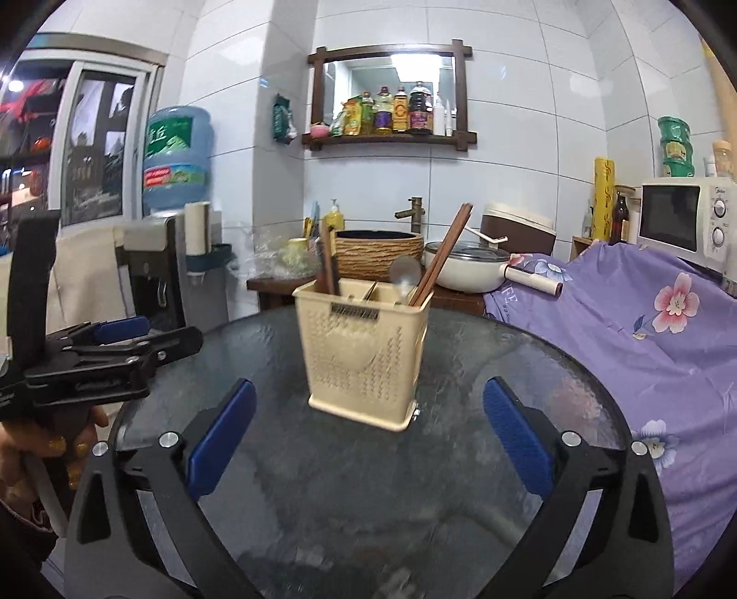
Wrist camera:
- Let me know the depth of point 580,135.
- In this image, the depth of point 580,135 is roughly 87.1 centimetres.
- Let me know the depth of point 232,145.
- In this image, the depth of point 232,145 is roughly 86.9 centimetres.
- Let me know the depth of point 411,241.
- In this image, the depth of point 411,241 is roughly 88.9 centimetres.
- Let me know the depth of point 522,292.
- In this image, the depth of point 522,292 is roughly 73.4 centimetres.
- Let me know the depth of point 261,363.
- In this image, the depth of point 261,363 is roughly 44.6 centimetres.
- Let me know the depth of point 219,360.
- In this image, the depth of point 219,360 is roughly 44.0 centimetres.
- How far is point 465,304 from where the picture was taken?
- In this image, the depth of point 465,304 is roughly 78.2 centimetres.
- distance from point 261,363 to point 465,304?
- Measured point to point, point 261,363 and point 465,304 are 57.5 centimetres apart.
